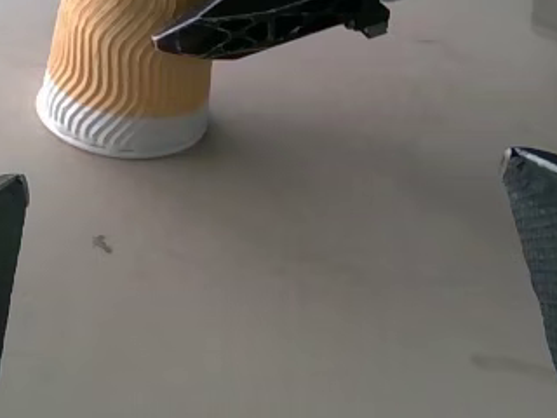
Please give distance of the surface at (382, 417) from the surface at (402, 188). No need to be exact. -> approx 4 in
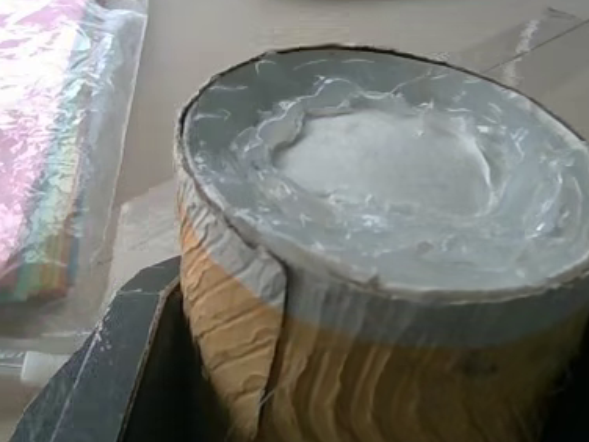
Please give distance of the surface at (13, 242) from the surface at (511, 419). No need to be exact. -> approx 5 in
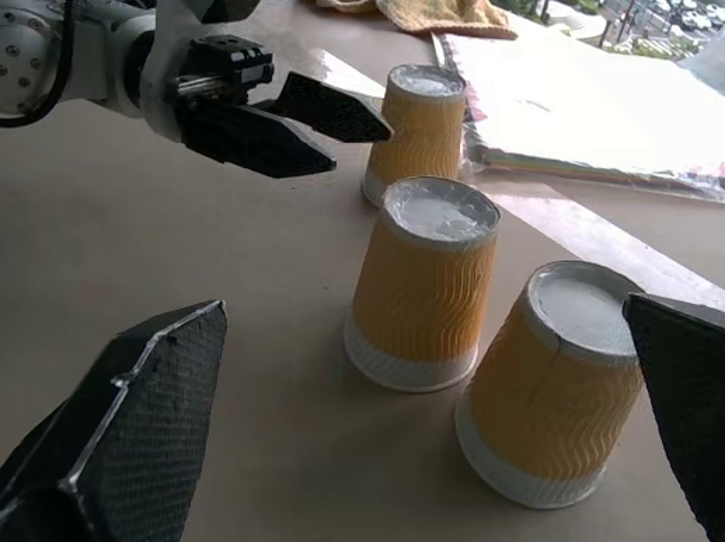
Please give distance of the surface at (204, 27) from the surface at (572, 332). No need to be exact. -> approx 9 in
